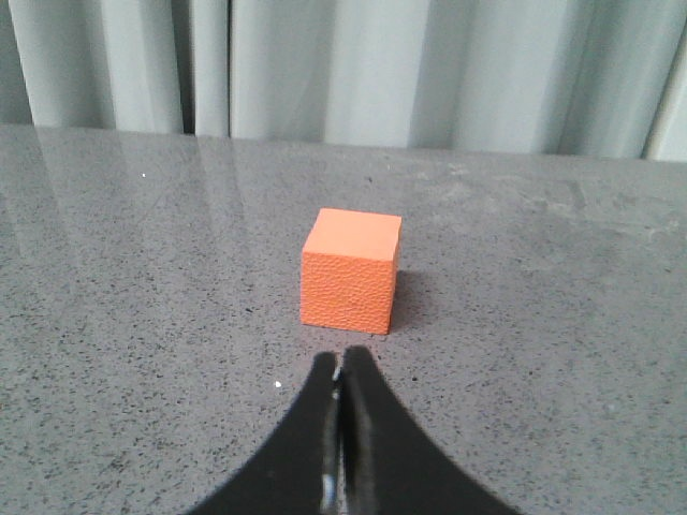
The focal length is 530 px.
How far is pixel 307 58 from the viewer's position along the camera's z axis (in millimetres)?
648

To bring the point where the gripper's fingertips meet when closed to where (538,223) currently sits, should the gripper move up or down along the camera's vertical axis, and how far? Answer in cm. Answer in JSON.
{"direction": "up", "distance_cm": 5.2}

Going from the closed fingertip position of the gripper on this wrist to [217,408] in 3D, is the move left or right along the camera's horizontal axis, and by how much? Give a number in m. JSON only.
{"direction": "left", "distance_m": 0.072}

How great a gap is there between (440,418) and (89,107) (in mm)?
630

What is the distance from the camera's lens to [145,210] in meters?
0.498

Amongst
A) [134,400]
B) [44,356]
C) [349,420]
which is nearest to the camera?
[349,420]

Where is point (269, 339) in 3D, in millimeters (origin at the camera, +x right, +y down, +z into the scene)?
(-46, 62, 349)

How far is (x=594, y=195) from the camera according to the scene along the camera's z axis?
0.568 m

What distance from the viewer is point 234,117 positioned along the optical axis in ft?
2.208

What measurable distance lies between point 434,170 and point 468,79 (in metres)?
0.133

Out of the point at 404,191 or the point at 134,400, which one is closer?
the point at 134,400

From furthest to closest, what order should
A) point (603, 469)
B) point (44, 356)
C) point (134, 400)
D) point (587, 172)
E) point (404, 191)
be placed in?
point (587, 172), point (404, 191), point (44, 356), point (134, 400), point (603, 469)

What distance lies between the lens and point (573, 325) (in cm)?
37.5

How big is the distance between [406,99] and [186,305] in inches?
15.86

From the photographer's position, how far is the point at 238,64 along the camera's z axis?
0.636 m

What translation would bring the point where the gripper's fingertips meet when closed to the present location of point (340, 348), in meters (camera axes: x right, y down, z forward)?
(-0.002, 0.035, 0.229)

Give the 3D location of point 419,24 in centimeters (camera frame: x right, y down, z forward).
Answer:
(9.0, -25.1, 60.3)

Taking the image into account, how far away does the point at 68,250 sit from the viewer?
43.2cm

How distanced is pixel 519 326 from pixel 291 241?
199mm

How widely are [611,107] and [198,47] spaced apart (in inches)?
19.99

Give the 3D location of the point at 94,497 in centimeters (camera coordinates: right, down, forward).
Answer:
(-11.5, 11.8, 25.0)

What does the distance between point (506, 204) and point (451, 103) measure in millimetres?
193

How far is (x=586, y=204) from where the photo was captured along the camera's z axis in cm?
54.9

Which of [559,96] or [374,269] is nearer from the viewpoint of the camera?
[374,269]

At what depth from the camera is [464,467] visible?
10.71 inches

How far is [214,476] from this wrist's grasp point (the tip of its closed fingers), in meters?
0.178

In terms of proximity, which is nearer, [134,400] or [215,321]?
[134,400]
